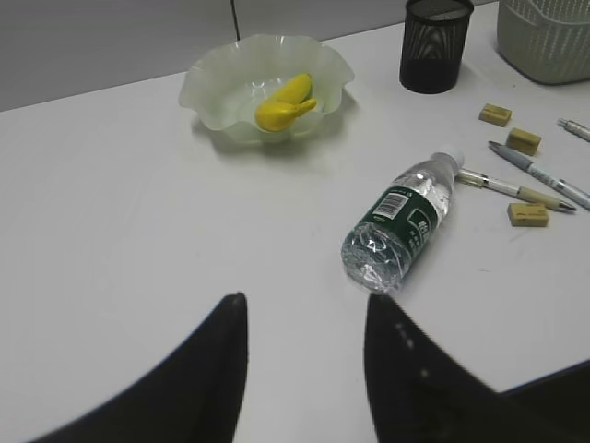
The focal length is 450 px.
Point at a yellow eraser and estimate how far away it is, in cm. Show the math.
Position in the image: (525, 214)
Edge pixels: (528, 203), (528, 226)
Span in the image = 226 - 203 = 23 px
True span ≈ 2.3 cm
Distance from the camera = focal length * true span / span in the image = 450 * 2.3 / 23 = 45.0 cm
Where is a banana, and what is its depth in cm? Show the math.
Position in the image: (275, 115)
Edge pixels: (285, 103), (286, 127)
Span in the image = sqrt((286 - 285)^2 + (127 - 103)^2) = 24 px
True span ≈ 2.6 cm
Distance from the camera = focal length * true span / span in the image = 450 * 2.6 / 24 = 48.8 cm
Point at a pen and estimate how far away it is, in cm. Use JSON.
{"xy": [509, 154], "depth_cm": 50.8}
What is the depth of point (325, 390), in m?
0.353
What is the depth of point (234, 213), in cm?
48.7
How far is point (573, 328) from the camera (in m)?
0.374
